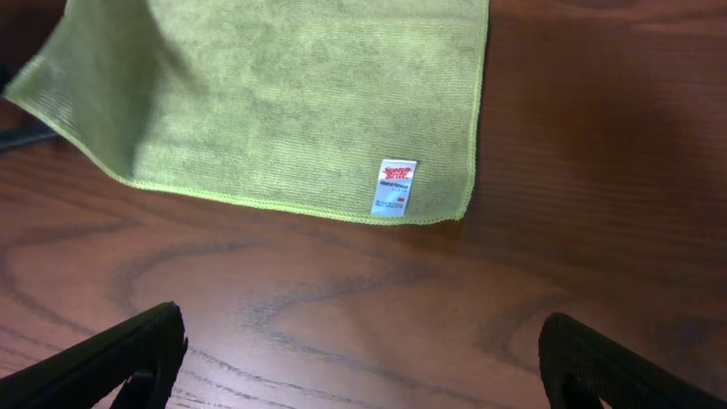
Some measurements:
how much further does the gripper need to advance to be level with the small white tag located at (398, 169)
5.7 in

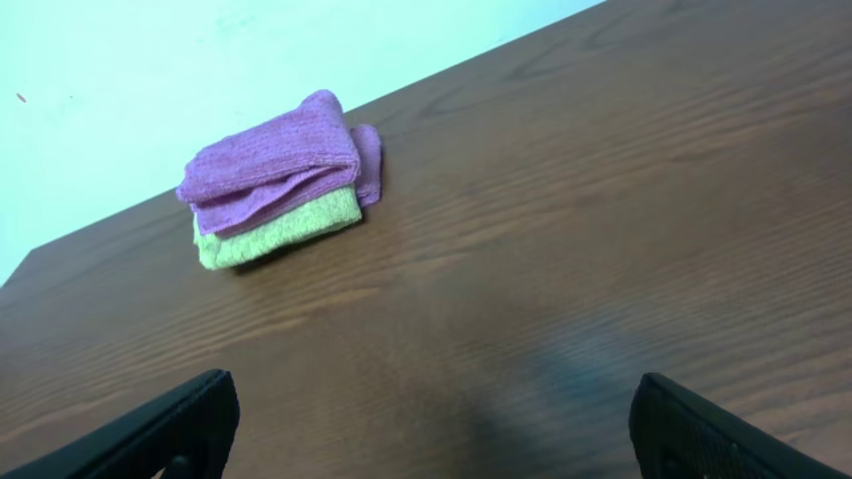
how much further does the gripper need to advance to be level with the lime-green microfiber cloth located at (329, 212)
10.9 in

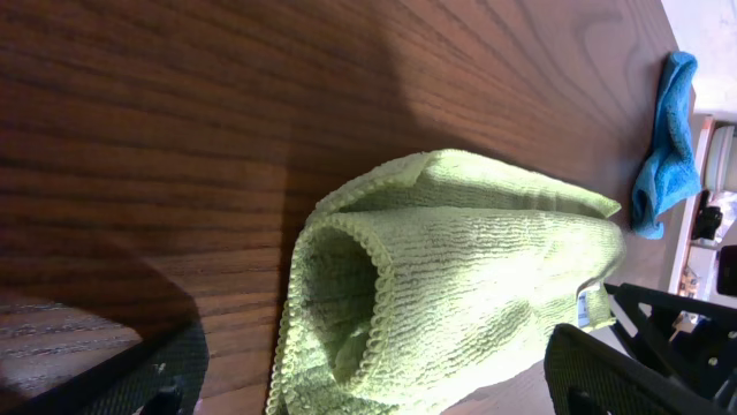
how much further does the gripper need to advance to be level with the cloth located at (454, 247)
1.2 in

